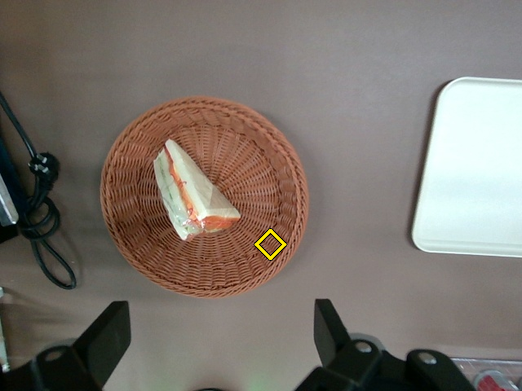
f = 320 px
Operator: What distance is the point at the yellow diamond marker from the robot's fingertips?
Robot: 32.6 cm.
